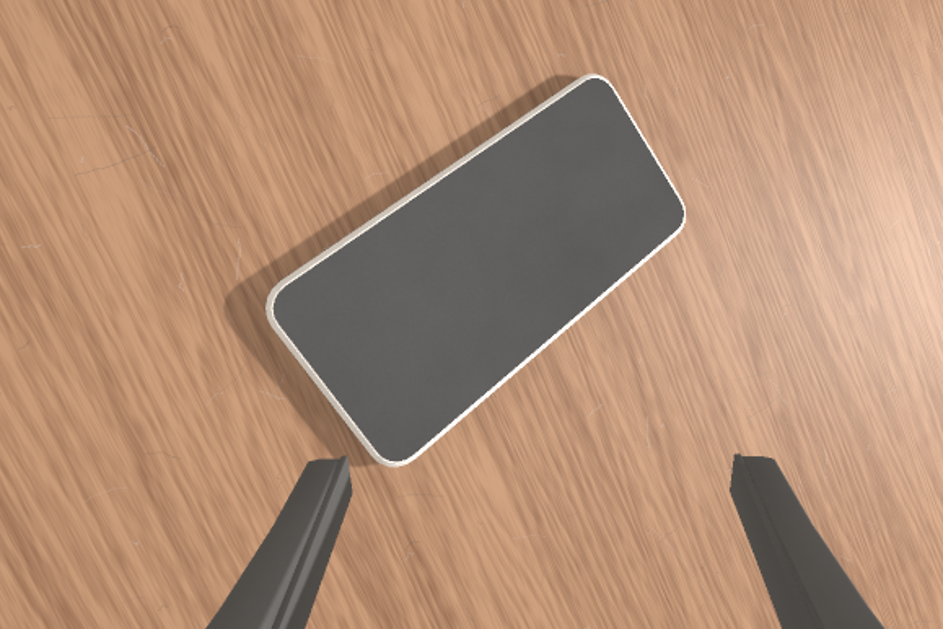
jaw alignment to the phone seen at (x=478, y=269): left: 2.0 centimetres, up: 0.1 centimetres
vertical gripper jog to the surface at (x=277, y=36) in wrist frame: up: 7.5 centimetres
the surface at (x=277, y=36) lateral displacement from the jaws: left: 8.4 centimetres
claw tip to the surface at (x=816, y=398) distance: 20.2 centimetres
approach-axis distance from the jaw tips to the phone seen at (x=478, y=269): 9.7 centimetres
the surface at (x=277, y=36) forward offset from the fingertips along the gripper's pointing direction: 11.2 centimetres
